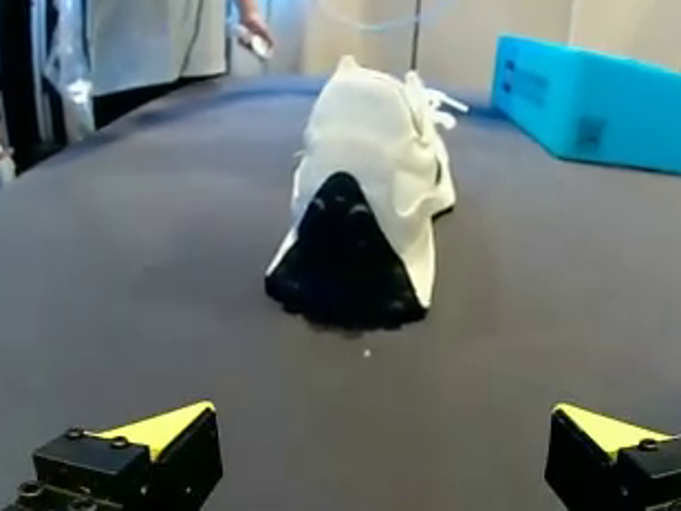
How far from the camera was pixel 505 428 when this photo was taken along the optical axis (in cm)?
17.7

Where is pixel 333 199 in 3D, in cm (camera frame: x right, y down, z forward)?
(-0.3, -2.5, 20.7)

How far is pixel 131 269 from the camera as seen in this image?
0.279 meters

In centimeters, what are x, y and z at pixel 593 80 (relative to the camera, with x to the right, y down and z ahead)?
(30.3, -21.4, 47.4)

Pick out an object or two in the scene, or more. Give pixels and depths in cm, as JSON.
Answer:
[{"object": "white sneaker", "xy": [366, 205], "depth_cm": 20.9}]

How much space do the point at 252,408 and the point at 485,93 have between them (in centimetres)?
94.2

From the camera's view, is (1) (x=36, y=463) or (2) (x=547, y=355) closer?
(1) (x=36, y=463)

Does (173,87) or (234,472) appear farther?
(173,87)

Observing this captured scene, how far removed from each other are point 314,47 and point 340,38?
0.130 m

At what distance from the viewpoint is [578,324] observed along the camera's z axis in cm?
23.8

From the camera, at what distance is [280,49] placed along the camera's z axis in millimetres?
2011

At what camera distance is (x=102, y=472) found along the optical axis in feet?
0.231

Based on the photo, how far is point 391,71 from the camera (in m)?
1.984

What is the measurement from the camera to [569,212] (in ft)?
1.255

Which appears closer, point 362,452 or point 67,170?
point 362,452

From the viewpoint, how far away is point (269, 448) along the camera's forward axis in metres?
0.169

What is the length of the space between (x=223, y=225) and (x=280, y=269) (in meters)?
0.108

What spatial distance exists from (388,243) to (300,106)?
0.556 meters
